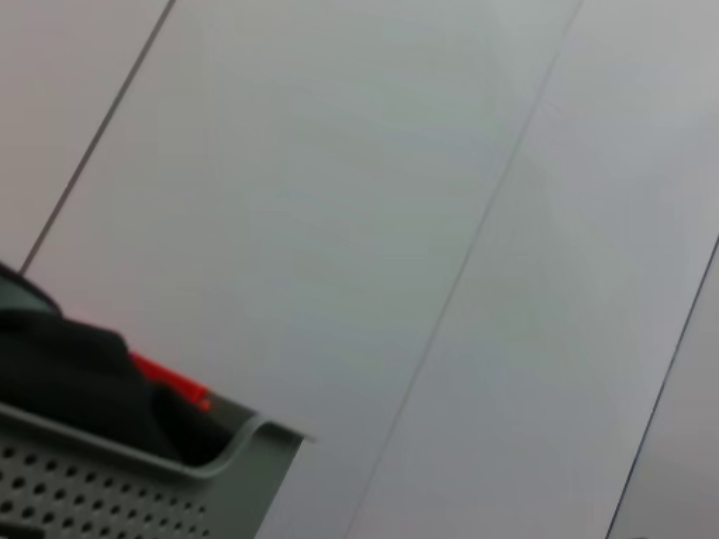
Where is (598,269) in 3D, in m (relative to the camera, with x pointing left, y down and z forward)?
(-0.278, 0.000, 0.995)

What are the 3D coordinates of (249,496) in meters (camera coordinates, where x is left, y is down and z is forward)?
(0.057, 0.119, 0.453)

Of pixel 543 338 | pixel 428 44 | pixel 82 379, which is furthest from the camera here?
pixel 543 338

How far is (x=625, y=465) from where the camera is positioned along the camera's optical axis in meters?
1.065

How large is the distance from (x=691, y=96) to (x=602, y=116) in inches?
6.77

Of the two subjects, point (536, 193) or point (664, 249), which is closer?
point (536, 193)

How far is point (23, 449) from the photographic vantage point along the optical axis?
34.9 centimetres

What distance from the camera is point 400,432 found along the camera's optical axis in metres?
0.841

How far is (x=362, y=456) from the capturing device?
81.5 centimetres

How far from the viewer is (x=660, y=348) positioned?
108.2 cm

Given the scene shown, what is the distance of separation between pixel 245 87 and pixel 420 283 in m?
0.261

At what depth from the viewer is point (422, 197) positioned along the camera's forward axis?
822mm

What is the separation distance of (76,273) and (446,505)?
462mm

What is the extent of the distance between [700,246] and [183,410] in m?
0.872

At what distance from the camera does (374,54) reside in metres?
0.766

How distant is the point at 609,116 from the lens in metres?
0.977

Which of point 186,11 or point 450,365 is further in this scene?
point 450,365

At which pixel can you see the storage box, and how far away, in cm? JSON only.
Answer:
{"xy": [103, 510], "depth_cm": 38.4}
